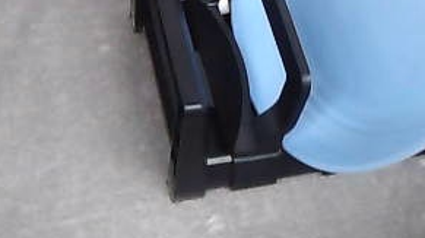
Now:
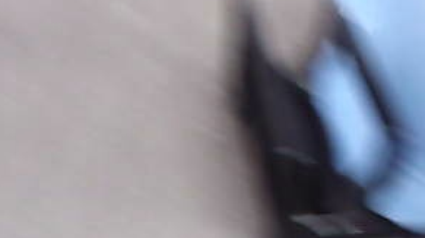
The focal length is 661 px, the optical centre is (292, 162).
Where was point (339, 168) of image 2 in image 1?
[249, 104]
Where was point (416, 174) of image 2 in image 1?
[330, 111]
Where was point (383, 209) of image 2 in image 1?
[295, 150]
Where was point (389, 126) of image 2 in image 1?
[294, 72]
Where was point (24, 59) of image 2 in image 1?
out of view
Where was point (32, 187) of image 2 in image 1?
out of view
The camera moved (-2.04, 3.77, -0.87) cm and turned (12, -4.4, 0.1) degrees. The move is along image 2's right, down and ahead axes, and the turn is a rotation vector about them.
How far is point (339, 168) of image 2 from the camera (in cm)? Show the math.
In image 1: (249, 104)
Lens distortion: small
With the camera's turn undone = (249, 104) rotated by (-12, 4.4, -0.1) degrees = (300, 243)
Parallax in y = 243 − 168 = 75 px
Pixels from centre = 243 − 162 = 81 px
Depth = (focal length × move down − pixels from centre × move ahead) / parallax = (661 × 3.77 − 81 × (-0.87)) / 75 = (2491.97 − (-70.47)) / 75 = 2562.44 / 75 = 34.2 cm
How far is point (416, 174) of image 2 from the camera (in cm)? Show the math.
In image 1: (330, 111)
Lens distortion: small
With the camera's turn undone = (330, 111) rotated by (-12, 4.4, -0.1) degrees = (382, 250)
Parallax in y = 250 − 174 = 76 px
Pixels from centre = 250 − 162 = 88 px
Depth = (focal length × move down − pixels from centre × move ahead) / parallax = (661 × 3.77 − 88 × (-0.87)) / 76 = (2491.97 − (-76.56)) / 76 = 2568.53 / 76 = 33.8 cm
